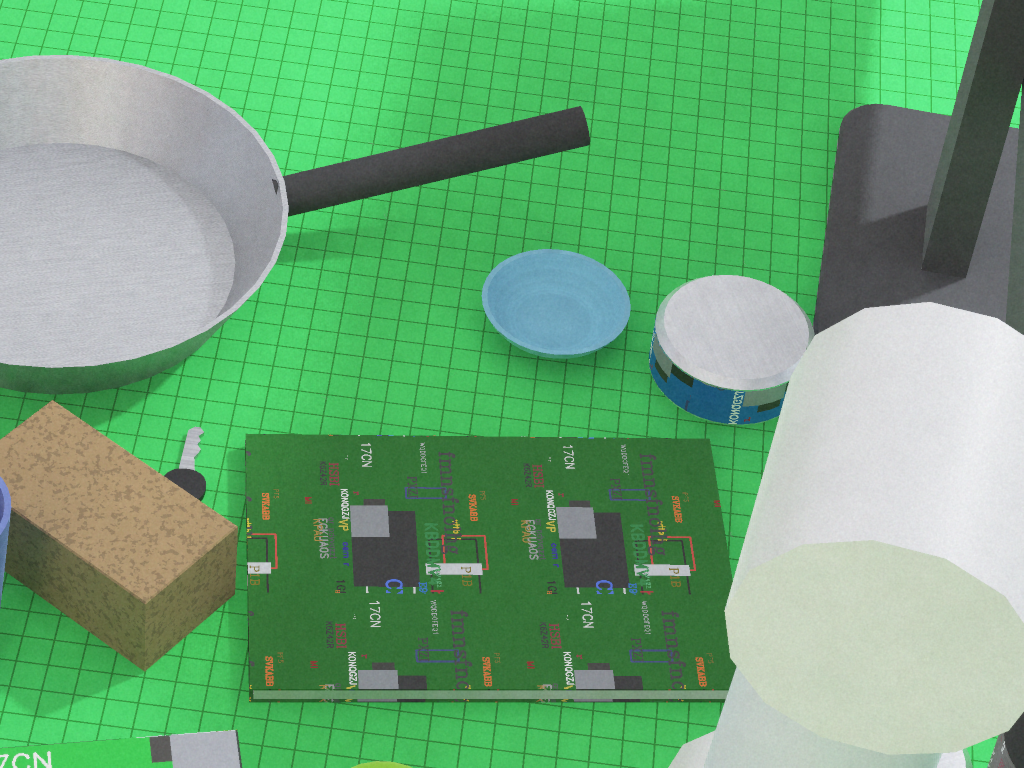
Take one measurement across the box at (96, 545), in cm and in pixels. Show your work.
True size ≈ 8.1 cm
Endpoints: (54, 605), (152, 468)
Size in pixels = √((152 - 54)² + (605 - 468)²) = 168 px
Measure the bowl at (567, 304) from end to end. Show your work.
True size ≈ 7.8 cm
Endpoints: (483, 304), (629, 304)
Size in pixels = 629 - 483 = 146 px
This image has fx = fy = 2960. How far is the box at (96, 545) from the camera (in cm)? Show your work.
Depth = focal length × true size / size in pixels = 2960 × 8.1 / 168 = 142.7 cm
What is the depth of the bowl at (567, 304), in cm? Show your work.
Depth = focal length × true size / size in pixels = 2960 × 7.8 / 146 = 158.1 cm
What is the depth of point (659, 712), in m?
1.42
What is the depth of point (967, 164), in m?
1.58
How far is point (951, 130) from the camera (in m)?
1.61
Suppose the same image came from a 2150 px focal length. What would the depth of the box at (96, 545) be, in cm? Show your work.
Depth = focal length × true size / size in pixels = 2150 × 8.1 / 168 = 103.7 cm
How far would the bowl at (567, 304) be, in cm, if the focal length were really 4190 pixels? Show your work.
Depth = focal length × true size / size in pixels = 4190 × 7.8 / 146 = 223.8 cm
